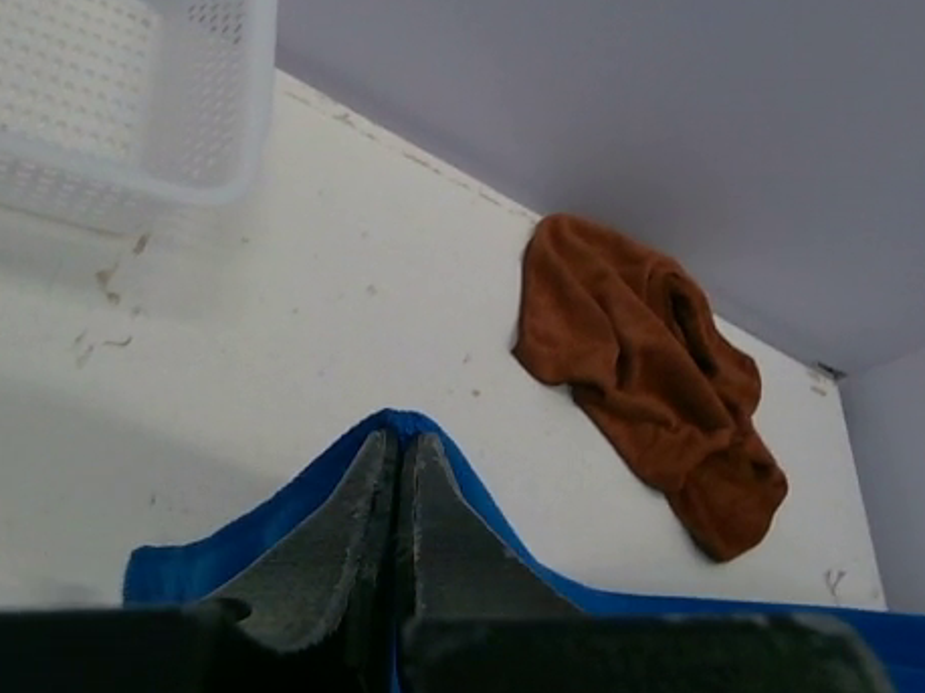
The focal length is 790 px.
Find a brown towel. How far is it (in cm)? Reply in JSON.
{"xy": [614, 320], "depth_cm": 68.9}
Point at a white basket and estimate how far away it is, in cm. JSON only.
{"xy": [37, 1], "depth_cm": 49.8}
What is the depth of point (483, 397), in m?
0.59
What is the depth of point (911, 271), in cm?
79.6
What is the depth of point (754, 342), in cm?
86.9
